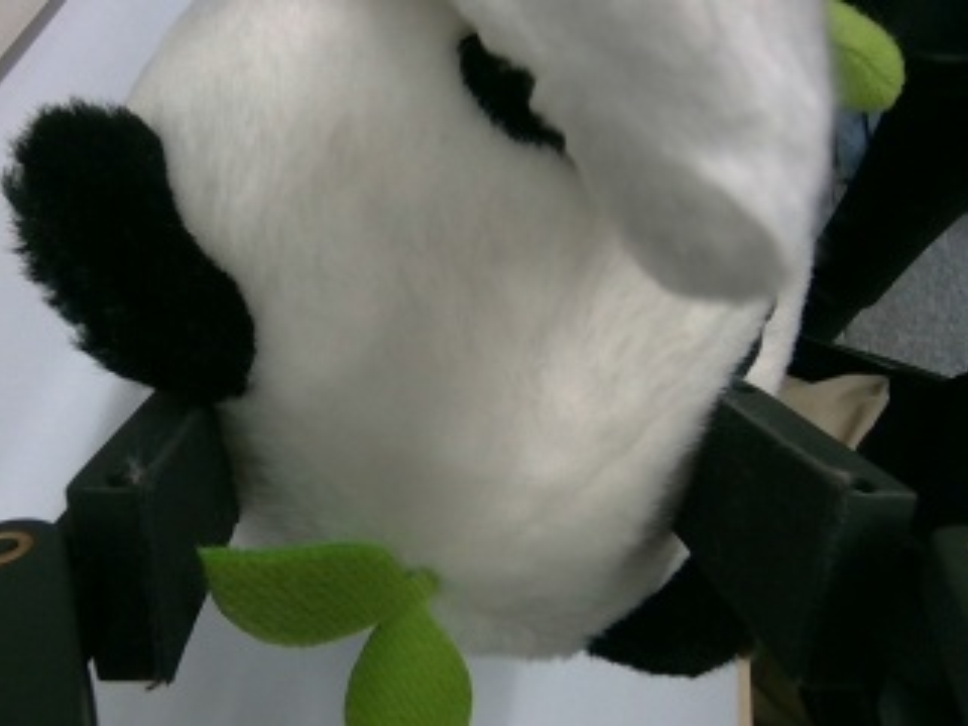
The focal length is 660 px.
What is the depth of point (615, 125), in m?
0.078
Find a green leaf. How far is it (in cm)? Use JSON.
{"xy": [409, 682], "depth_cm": 8.6}
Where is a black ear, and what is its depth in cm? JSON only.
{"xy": [140, 294], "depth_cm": 8.4}
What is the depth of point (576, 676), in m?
0.190
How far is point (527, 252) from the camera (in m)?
0.090
